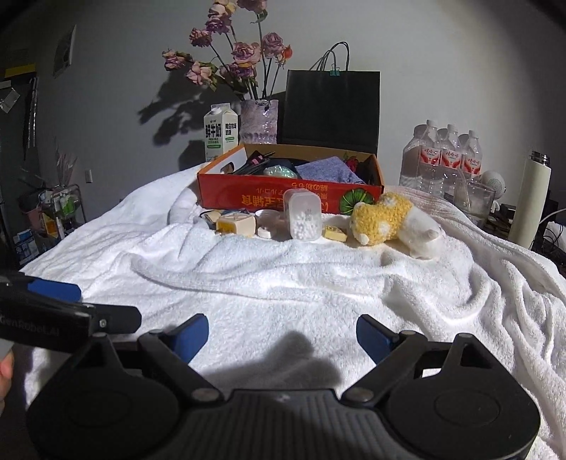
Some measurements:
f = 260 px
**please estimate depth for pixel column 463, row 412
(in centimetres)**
4.1 cm.

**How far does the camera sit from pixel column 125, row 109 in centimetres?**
94.6 cm.

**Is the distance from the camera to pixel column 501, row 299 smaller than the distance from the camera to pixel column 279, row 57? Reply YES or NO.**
YES.

